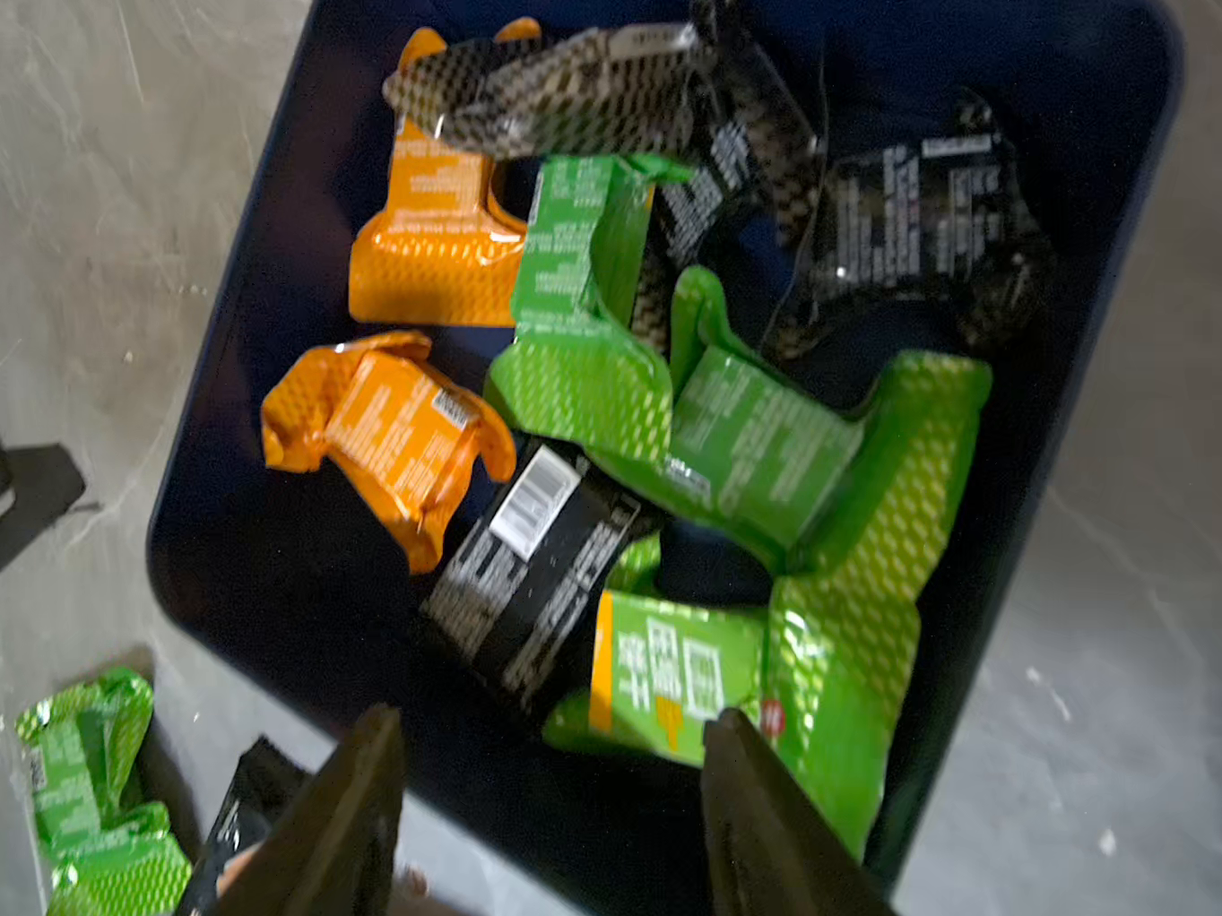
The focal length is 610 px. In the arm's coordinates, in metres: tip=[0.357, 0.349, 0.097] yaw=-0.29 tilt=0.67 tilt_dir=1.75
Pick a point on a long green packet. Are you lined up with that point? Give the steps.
Long green packet: at (120, 868)
Where the gripper would land, going straight down: (624, 644)
Error right in the image ≈ -0.191 m
Error up in the image ≈ -0.096 m
Image right, in the arm's axes = (cos(yaw), sin(yaw)) = (cos(-0.29), sin(-0.29)) = (0.958, -0.286)
Image up, in the arm's axes = (-sin(yaw), cos(yaw)) = (0.286, 0.958)
Move = error right × image right + error up × image up = -0.191 × (0.958, -0.286) + (-0.096) × (0.286, 0.958) = (-0.210, -0.037) m
New position = tip + move = (0.357, 0.349) + (-0.210, -0.037) = (0.147, 0.312) m
Length of the move = √((-0.210)² + (-0.037)²) = 0.213 m
Lined up (within 0.02 m)? 0.213 ≥ 0.02, so no
